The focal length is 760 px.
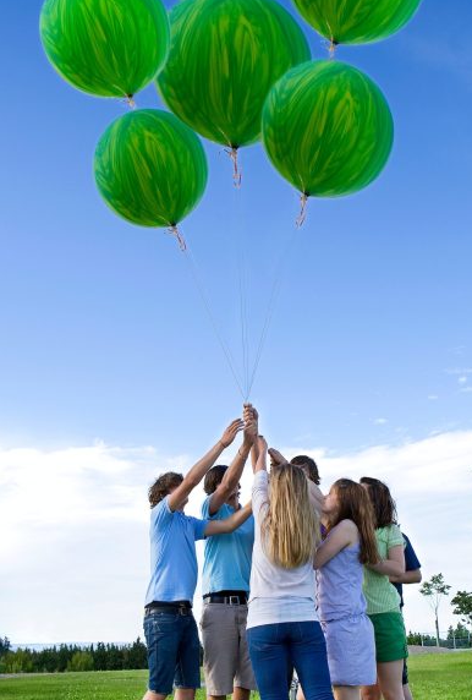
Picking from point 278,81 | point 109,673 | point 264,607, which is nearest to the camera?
point 264,607

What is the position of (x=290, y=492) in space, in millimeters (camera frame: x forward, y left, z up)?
(4433, -320, -836)

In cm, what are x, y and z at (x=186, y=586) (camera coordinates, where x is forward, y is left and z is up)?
(532, 35, -166)

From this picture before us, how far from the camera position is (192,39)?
5.31 m

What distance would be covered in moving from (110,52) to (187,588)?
3.81m

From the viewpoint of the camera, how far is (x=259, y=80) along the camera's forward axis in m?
5.39

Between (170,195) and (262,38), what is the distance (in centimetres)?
129

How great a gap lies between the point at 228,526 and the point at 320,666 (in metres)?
1.48

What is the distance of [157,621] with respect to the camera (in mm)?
5276

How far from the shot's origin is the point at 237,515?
5.44 metres

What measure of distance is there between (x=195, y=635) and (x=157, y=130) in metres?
3.65

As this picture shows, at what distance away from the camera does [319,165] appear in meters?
5.32

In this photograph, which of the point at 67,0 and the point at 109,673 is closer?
the point at 67,0

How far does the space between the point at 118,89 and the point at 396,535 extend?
384cm

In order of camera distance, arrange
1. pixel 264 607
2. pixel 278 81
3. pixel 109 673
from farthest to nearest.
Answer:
1. pixel 109 673
2. pixel 278 81
3. pixel 264 607

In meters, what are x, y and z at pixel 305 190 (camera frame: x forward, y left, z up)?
(5.59, -0.51, 1.17)

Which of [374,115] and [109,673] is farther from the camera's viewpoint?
[109,673]

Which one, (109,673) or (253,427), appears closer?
(253,427)

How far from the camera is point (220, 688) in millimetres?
5522

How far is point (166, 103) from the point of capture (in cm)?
590

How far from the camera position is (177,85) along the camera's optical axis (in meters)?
5.61

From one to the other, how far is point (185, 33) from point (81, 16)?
75cm

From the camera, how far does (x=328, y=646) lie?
15.2 ft
